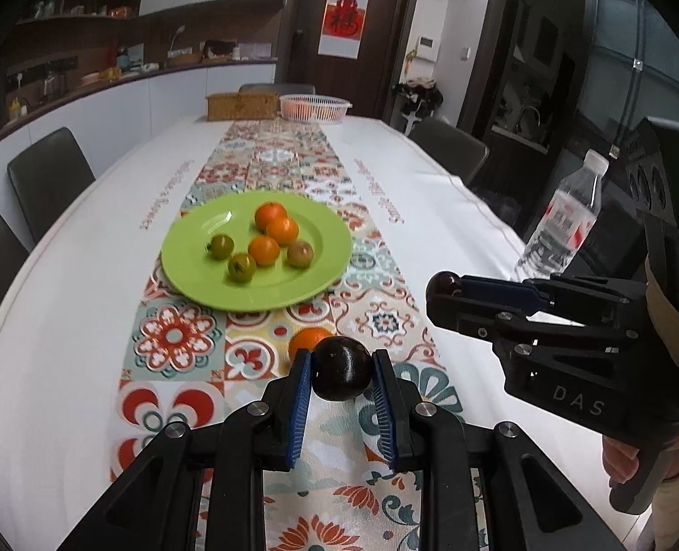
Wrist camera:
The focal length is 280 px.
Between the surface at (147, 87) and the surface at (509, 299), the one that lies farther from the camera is the surface at (147, 87).
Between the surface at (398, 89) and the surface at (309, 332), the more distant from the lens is the surface at (398, 89).
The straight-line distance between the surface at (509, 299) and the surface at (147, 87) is 212.3 cm.
